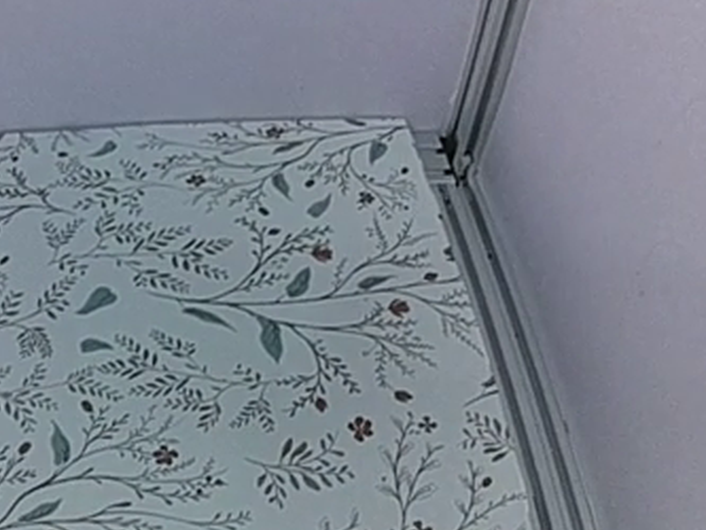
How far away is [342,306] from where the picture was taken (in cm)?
52.8

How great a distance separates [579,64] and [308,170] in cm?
24.5

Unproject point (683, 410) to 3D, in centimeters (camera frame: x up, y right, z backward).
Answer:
(-8.3, 19.7, -39.4)

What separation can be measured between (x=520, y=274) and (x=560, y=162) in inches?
4.02

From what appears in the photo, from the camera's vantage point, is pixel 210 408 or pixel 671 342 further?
pixel 210 408

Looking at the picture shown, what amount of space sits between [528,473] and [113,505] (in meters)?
0.273

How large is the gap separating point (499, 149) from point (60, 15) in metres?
0.399

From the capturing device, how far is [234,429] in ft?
1.485

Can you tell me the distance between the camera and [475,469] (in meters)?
0.459

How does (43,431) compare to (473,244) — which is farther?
(473,244)

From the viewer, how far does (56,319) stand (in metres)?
0.484

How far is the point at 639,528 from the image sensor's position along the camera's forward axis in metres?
0.424

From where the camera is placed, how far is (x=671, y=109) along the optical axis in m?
0.401

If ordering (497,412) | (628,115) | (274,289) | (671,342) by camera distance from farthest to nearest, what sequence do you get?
(274,289), (497,412), (628,115), (671,342)

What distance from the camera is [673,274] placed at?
0.405m

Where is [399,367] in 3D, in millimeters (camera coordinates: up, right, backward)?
(-71, 33, -502)

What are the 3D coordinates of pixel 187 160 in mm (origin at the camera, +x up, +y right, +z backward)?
(91, -141, -606)

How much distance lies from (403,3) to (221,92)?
17.8 cm

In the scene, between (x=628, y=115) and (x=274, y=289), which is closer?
(x=628, y=115)

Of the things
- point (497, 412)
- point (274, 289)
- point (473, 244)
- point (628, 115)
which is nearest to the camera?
point (628, 115)

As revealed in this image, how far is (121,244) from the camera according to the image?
0.535m

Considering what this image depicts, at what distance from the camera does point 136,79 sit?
59.5cm
